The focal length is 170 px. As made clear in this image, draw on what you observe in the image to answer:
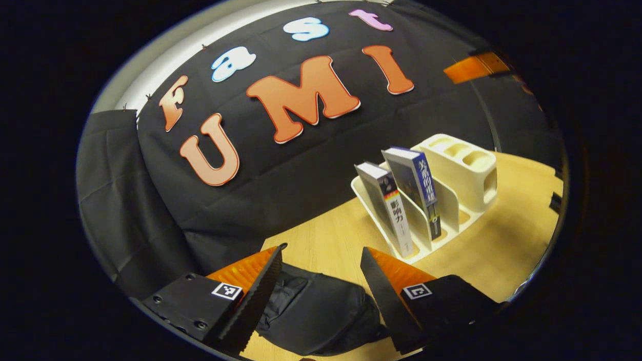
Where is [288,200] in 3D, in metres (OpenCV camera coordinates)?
(-0.151, 0.106, 0.747)

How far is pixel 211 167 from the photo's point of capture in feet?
2.16

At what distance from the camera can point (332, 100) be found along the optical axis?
22.50 inches

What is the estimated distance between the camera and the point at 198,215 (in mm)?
739

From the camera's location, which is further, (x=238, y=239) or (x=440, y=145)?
(x=238, y=239)

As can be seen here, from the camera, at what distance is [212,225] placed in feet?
2.54

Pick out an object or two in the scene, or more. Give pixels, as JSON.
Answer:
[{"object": "table", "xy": [494, 254]}, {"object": "white bookshelf", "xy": [461, 174]}, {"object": "black schoolbag", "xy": [320, 317]}]

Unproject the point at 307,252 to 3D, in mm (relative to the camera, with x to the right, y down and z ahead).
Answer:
(-47, 299, 547)

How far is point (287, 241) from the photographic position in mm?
702

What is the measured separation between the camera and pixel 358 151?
0.68 metres

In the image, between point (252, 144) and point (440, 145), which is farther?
point (252, 144)

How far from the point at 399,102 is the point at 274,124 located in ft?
1.78

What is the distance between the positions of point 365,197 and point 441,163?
260 millimetres

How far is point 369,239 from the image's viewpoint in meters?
0.46

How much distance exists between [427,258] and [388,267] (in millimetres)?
299

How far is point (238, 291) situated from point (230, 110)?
0.74m

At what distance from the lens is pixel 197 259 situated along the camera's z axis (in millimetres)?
685
